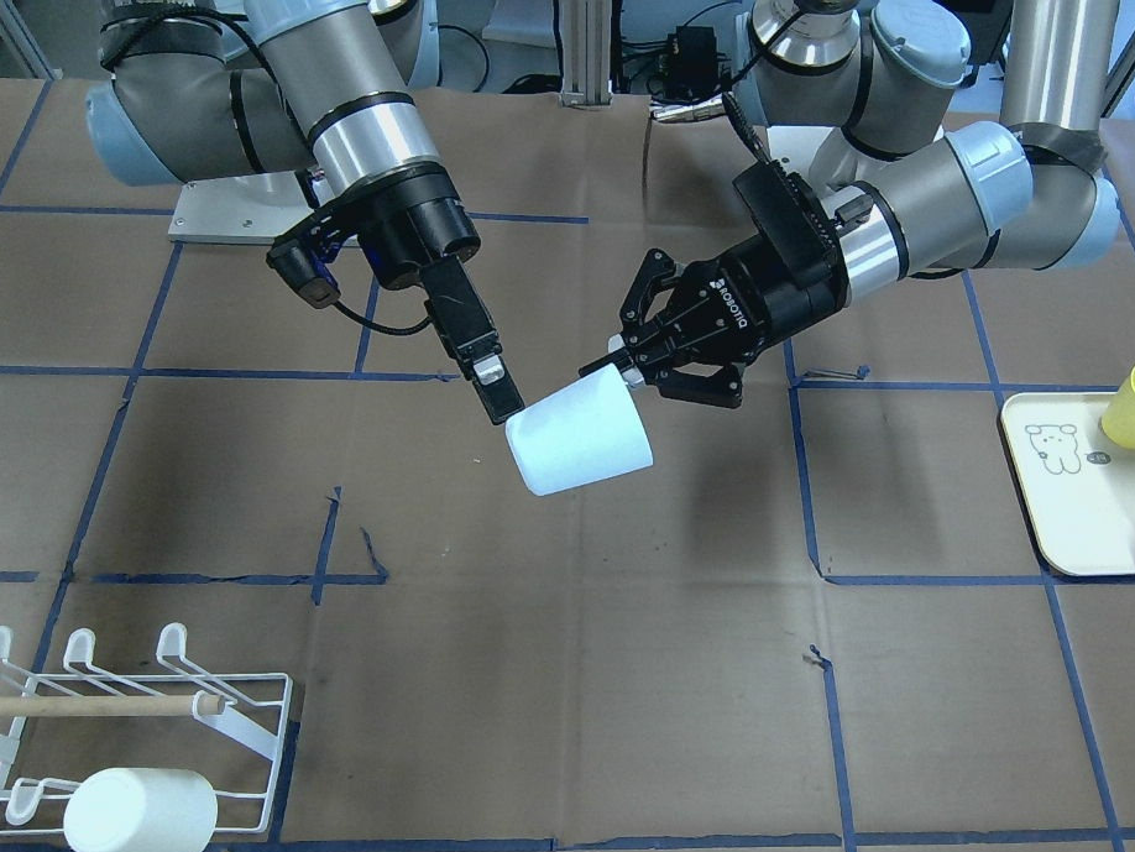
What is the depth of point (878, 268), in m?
0.583
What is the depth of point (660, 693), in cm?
80.1
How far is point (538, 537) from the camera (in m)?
0.871
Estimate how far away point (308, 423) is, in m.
0.927
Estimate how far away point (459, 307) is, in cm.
52.2
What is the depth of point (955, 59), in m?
0.929
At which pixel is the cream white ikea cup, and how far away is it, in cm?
(146, 820), 58.9 cm
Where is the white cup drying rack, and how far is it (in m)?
(74, 720), 0.765 m
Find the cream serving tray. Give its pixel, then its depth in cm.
(1093, 500), 92.3 cm
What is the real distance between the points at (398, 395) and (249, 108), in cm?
36.9
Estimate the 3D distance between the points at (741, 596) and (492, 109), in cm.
76.0
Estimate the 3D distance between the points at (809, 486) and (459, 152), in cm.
64.9
